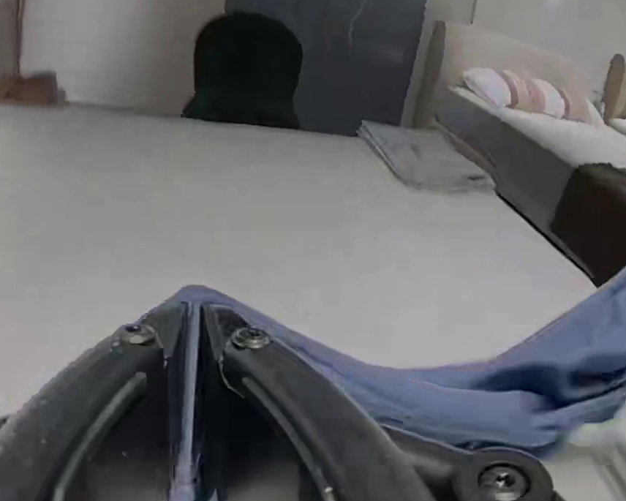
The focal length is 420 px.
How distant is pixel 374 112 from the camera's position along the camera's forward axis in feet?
9.842

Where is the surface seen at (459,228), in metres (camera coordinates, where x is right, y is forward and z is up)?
(0.334, 0.930, 0.035)

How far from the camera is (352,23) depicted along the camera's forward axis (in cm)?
253.6

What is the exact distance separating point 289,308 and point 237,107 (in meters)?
1.191

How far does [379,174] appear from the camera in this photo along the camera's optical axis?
1.092m

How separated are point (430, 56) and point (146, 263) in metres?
2.838

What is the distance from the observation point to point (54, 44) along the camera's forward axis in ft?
6.471

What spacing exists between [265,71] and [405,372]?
1.491 m

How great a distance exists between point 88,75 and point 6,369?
242.0 cm

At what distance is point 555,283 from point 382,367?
50.4cm

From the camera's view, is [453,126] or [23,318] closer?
[23,318]

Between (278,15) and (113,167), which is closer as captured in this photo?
(113,167)

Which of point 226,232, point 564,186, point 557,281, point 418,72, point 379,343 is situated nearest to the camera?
point 379,343

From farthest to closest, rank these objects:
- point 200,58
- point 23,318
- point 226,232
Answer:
point 200,58 > point 226,232 > point 23,318

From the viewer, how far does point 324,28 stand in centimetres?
250.7

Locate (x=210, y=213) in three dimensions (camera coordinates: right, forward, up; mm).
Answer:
(-187, 754, 66)

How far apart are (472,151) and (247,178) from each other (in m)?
2.016

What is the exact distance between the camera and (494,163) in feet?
7.558

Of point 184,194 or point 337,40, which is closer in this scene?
point 184,194

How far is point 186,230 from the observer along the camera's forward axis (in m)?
0.691

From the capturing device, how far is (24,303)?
0.457 m

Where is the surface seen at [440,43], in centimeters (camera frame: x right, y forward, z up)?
(97.5, 265.1, 138.0)

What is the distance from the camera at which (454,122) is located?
2661 millimetres
